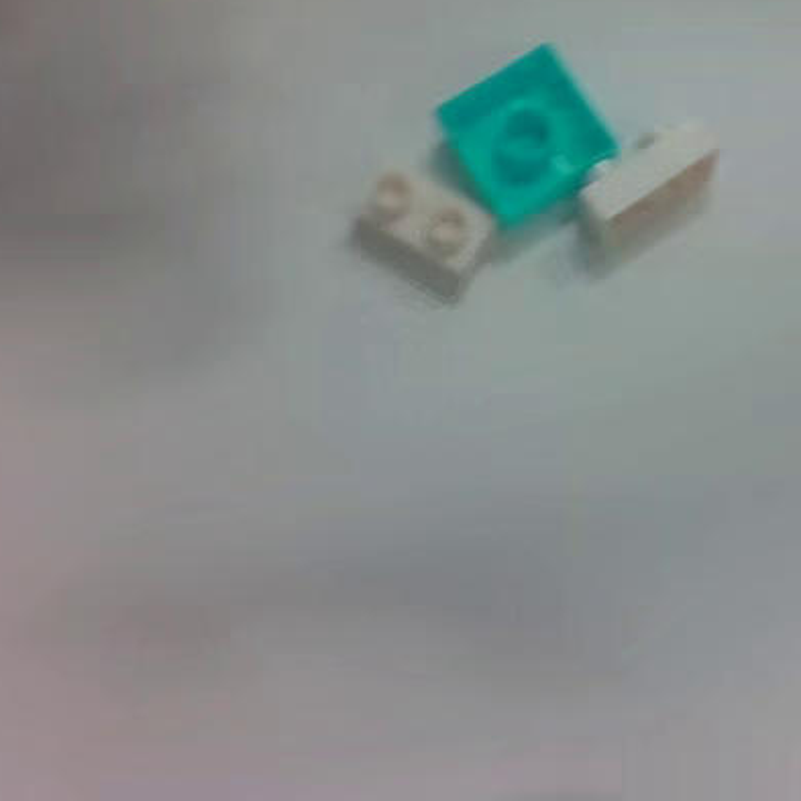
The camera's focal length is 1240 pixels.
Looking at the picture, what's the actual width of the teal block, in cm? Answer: 3.2
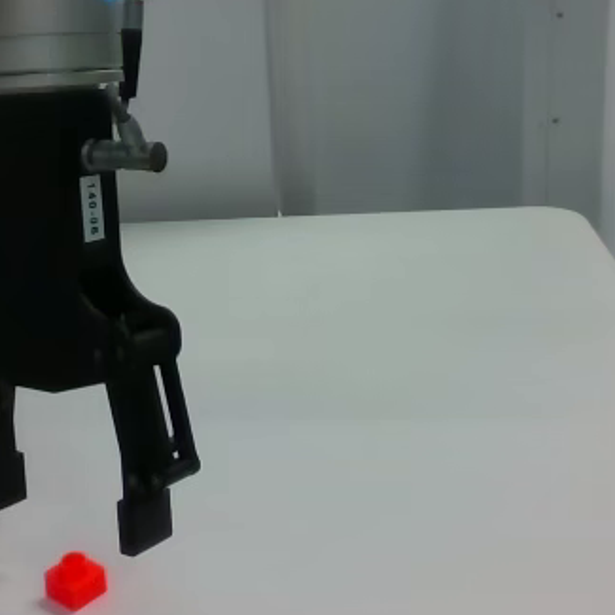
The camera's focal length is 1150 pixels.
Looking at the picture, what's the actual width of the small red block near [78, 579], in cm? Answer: 1.9
